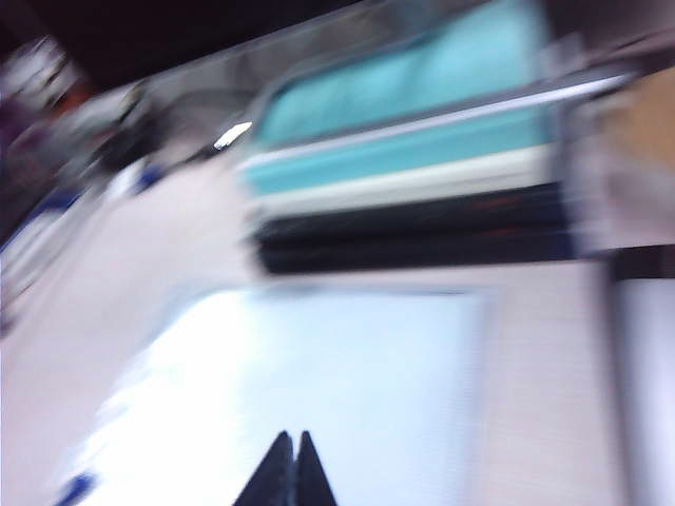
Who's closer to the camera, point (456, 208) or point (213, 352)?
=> Point (456, 208).
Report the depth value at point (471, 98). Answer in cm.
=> 35.6 cm.
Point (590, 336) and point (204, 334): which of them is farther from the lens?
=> Point (204, 334).
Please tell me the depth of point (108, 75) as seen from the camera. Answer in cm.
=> 44.4 cm.
